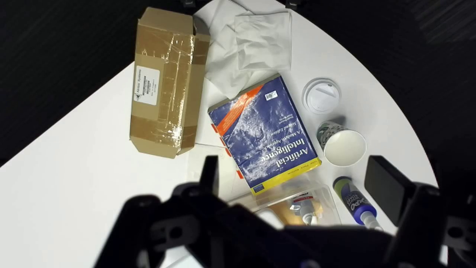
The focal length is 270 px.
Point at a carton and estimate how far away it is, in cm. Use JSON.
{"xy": [167, 89], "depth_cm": 57.9}
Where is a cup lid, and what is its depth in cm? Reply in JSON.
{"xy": [321, 95], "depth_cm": 63.3}
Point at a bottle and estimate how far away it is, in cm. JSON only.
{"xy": [353, 198], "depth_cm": 62.1}
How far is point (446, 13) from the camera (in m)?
1.321
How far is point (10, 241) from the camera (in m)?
0.765
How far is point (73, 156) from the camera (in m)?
0.685
